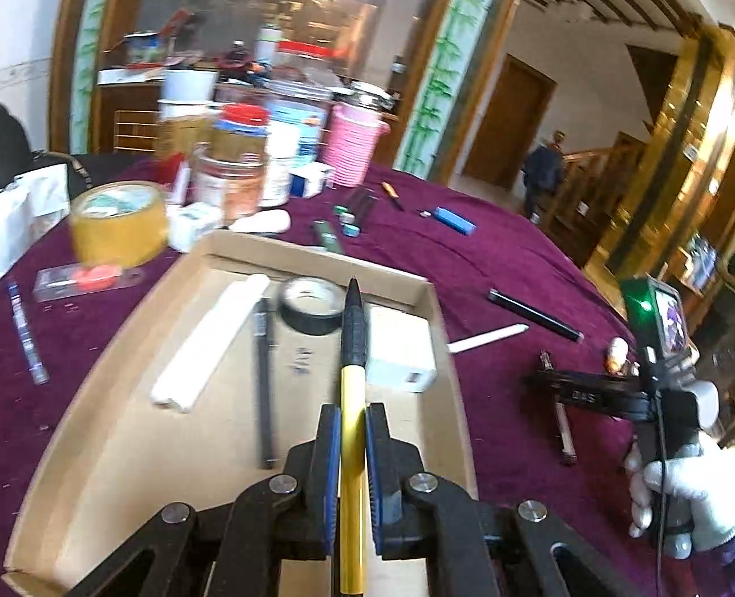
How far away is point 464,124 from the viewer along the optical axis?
4.160 feet

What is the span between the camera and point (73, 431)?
12.5 cm

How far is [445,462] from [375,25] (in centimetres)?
431.7

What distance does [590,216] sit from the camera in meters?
3.073

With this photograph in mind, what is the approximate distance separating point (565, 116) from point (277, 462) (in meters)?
5.763

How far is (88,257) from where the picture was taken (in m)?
0.244

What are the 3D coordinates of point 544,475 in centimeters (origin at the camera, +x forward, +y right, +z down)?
(22.6, 14.1, 13.6)

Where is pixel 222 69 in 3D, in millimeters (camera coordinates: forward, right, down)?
(999, -509, -845)

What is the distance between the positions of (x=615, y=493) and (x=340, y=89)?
2.158 ft

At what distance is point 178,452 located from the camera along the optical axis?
0.528 feet

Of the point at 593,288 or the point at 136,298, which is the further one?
the point at 593,288

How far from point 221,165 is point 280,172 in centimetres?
11.1

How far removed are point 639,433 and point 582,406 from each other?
2.06 inches

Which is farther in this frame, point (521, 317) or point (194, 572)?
point (521, 317)

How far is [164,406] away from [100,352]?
73mm

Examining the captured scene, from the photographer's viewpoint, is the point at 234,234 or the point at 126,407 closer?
the point at 126,407

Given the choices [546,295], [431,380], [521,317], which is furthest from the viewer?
[546,295]

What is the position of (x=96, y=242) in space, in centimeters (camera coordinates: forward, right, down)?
(24.0, -23.8, -5.4)

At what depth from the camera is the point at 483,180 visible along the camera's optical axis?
4846mm

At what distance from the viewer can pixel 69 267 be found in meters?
0.230

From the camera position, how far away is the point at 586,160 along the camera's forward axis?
2911 millimetres

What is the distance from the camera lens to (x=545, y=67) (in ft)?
12.388

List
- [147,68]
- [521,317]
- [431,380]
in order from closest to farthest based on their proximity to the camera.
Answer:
1. [431,380]
2. [521,317]
3. [147,68]
